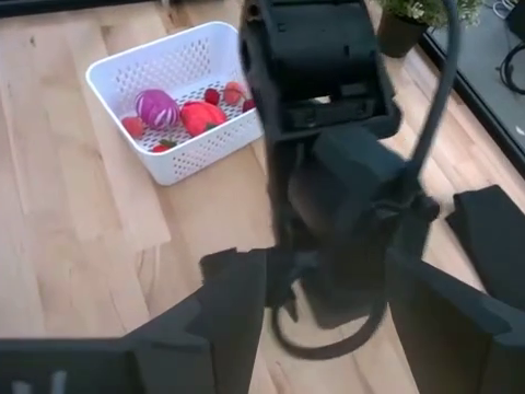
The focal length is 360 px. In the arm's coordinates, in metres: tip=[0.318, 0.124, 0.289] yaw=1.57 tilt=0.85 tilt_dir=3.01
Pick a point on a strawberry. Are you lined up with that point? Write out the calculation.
Strawberry: at (210, 96)
Spot straight below the gripper: (265, 346)
Gap right in the picture ≈ -0.091 m
Gap up in the picture ≈ 0.319 m
Picture right, in the arm's axes = (cos(yaw), sin(yaw)) = (cos(1.57), sin(1.57)) = (0.001, 1.000)
Picture up, in the arm's axes = (-sin(yaw), cos(yaw)) = (-1.000, 0.001)
Move = gap right × picture right + gap up × picture up = -0.091 × (0.001, 1.000) + 0.319 × (-1.000, 0.001) = (-0.319, -0.091) m
Target = tip + move = (0.318, 0.124) + (-0.319, -0.091) = (-0.001, 0.033) m
Distance to move = √((-0.319)² + (-0.091)²) = 0.332 m
Lined up (within 0.02 m)? 0.332 ≥ 0.02, so no
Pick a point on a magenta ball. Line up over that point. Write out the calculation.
Magenta ball: at (158, 107)
Spot straight below the gripper: (265, 346)
Gap right in the picture ≈ -0.146 m
Gap up in the picture ≈ 0.265 m
Picture right, in the arm's axes = (cos(yaw), sin(yaw)) = (cos(1.57), sin(1.57)) = (0.001, 1.000)
Picture up, in the arm's axes = (-sin(yaw), cos(yaw)) = (-1.000, 0.001)
Move = gap right × picture right + gap up × picture up = -0.146 × (0.001, 1.000) + 0.265 × (-1.000, 0.001) = (-0.265, -0.146) m
Target = tip + move = (0.318, 0.124) + (-0.265, -0.146) = (0.053, -0.022) m
Distance to move = √((-0.265)² + (-0.146)²) = 0.303 m
Lined up already (within 0.02 m)? 0.303 ≥ 0.02, so no
